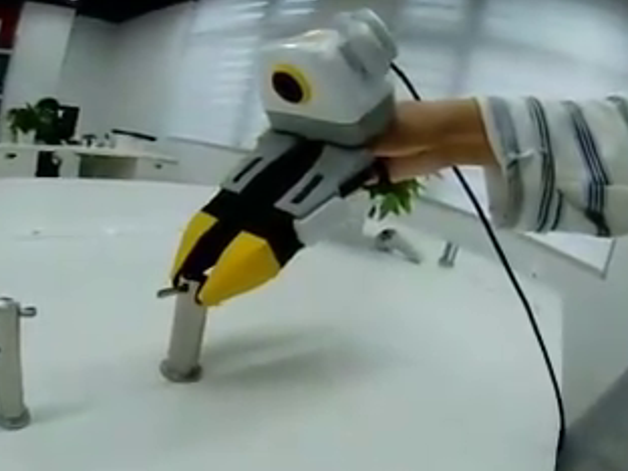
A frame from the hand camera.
* **true distance the spot at pixel (224,5) to the spot at pixel (39,53):** 7.8 feet
* **the spot at pixel (298,355) depth estimate:** 1.1 feet
* **Distance (the spot at pixel (127,308), the spot at pixel (423,69)):** 9.3 feet
